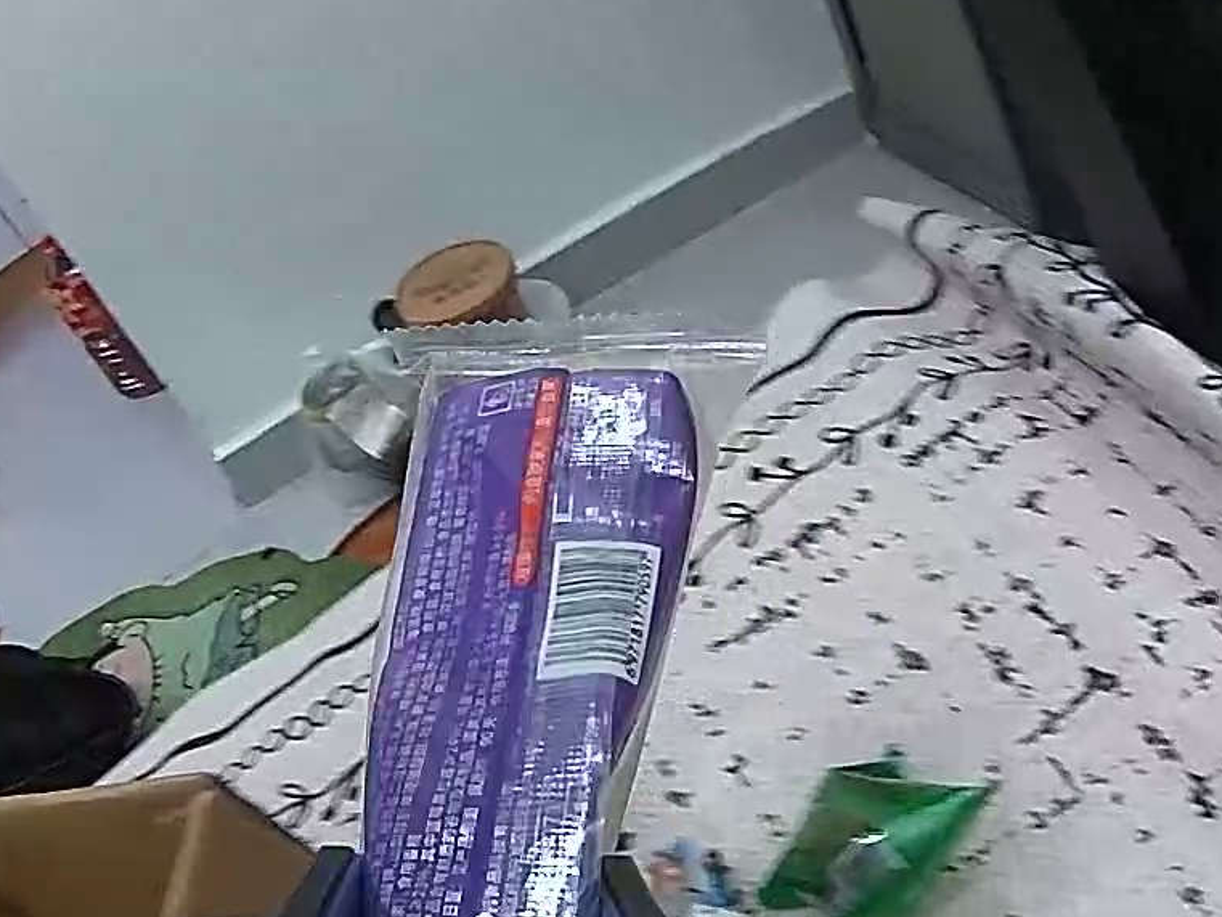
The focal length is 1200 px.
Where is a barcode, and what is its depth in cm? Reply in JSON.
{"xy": [601, 612], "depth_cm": 14.1}
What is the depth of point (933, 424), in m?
0.368
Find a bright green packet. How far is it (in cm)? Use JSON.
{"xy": [877, 837], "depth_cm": 25.6}
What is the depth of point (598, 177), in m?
1.341
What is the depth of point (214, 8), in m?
1.113
